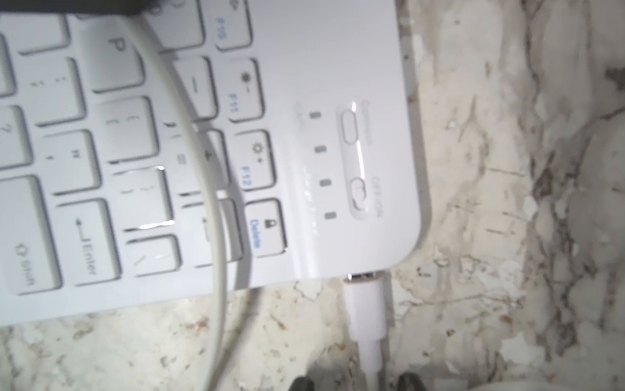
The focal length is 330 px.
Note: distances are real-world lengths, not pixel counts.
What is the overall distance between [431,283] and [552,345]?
0.129ft

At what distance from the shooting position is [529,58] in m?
0.083

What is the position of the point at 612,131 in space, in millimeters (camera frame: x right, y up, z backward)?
(81, 16, -82)

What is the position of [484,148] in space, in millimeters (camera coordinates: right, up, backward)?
(47, 12, -86)

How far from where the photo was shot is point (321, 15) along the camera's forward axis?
3.33 inches

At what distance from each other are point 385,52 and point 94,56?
74 millimetres

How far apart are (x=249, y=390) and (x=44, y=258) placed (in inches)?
2.63

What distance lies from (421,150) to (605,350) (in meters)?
0.077

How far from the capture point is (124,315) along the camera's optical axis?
0.103 metres

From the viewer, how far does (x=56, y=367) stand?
10.7 cm

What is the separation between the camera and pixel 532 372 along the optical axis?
8.9 centimetres

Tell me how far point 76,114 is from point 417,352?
0.363 ft

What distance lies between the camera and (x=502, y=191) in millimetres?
86

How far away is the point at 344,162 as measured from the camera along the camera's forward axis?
0.089 metres

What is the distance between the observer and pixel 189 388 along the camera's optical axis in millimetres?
103

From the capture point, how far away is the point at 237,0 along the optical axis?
8.7 centimetres

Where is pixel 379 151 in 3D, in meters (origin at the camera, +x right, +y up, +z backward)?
(0.019, 0.011, -0.088)

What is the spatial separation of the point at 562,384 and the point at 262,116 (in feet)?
0.366
